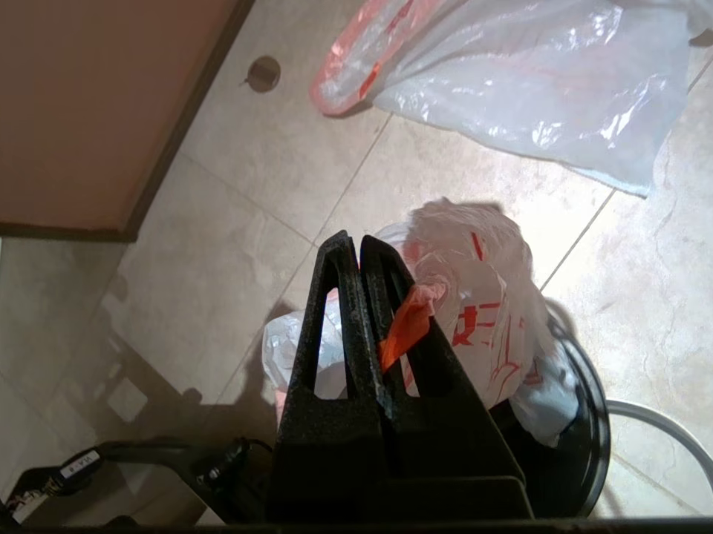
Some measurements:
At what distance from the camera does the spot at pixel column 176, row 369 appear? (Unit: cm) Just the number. 82.6
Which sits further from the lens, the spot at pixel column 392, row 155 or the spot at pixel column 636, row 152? spot at pixel column 392, row 155
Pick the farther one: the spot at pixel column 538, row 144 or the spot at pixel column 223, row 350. spot at pixel column 223, row 350
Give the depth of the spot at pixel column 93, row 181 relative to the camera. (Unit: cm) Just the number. 70.3
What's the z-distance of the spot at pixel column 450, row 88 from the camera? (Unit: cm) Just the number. 66.0
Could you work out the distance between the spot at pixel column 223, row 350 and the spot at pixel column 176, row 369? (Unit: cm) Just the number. 10.6
